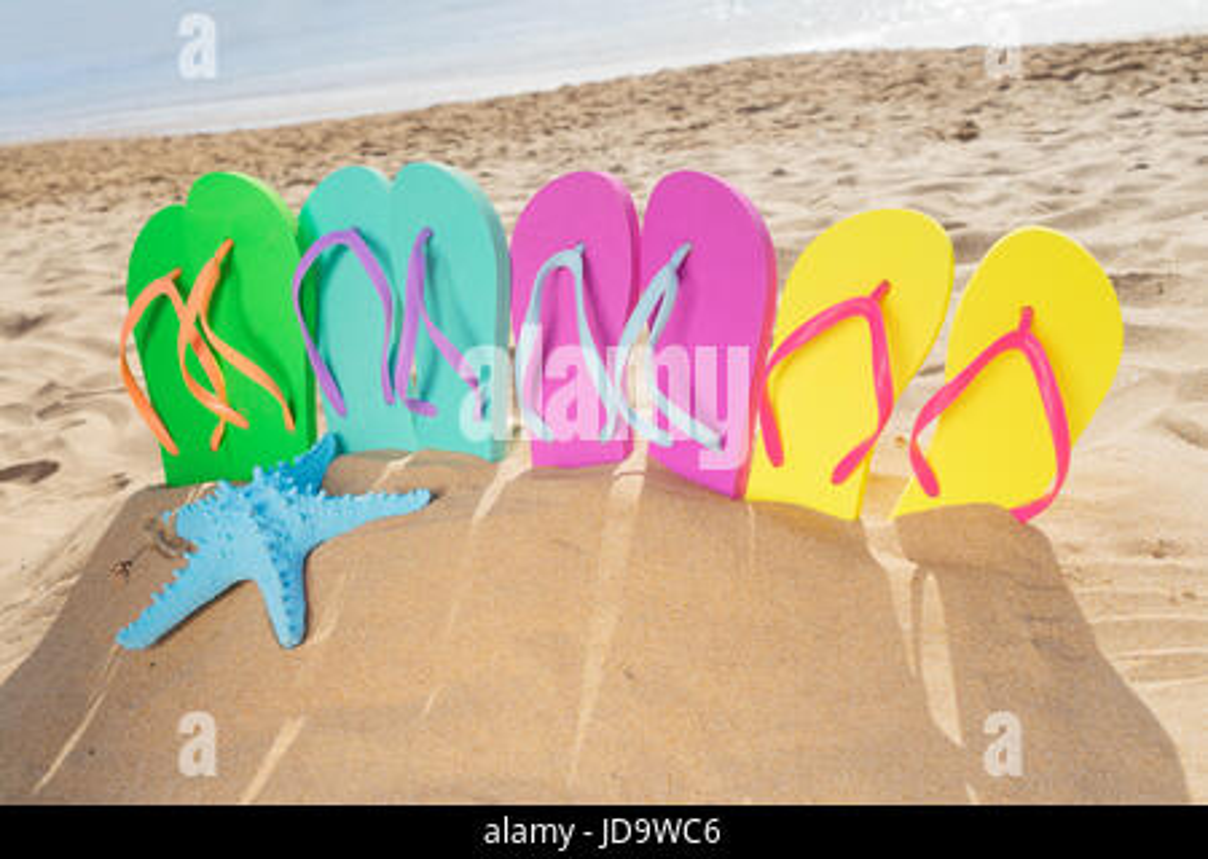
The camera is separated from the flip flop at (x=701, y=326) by 0.760 m.
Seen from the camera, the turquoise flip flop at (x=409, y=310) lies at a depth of 0.820 m.
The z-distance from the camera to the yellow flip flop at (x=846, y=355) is 0.751 m.
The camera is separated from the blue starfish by 0.739 m.
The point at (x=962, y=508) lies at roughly 0.776 m from the camera.
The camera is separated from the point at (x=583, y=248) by 0.778 m.
